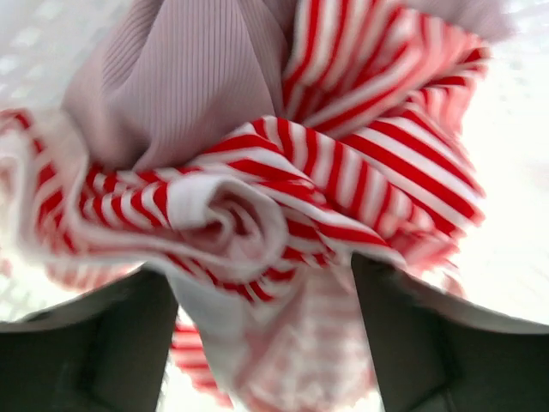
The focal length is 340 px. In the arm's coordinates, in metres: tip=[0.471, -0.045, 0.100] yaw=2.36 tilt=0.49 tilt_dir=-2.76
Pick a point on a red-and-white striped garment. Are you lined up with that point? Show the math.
Red-and-white striped garment: pixel (364, 169)
Going straight down, the gripper lands at: (271, 252)
Offset right in the image ≈ 0.028 m
Offset up in the image ≈ 0.044 m
Image right, in the arm's axes = (cos(yaw), sin(yaw)) = (cos(2.36), sin(2.36)) = (-0.710, 0.704)
Image up, in the arm's axes = (-sin(yaw), cos(yaw)) = (-0.704, -0.710)
Move = offset right × image right + offset up × image up = 0.028 × (-0.710, 0.704) + 0.044 × (-0.704, -0.710) = (-0.051, -0.012) m
Target = tip + move = (0.471, -0.045) + (-0.051, -0.012) = (0.420, -0.057) m
Distance to move = √((-0.051)² + (-0.012)²) = 0.052 m
Lined up (within 0.02 m)? 0.052 ≥ 0.02, so no
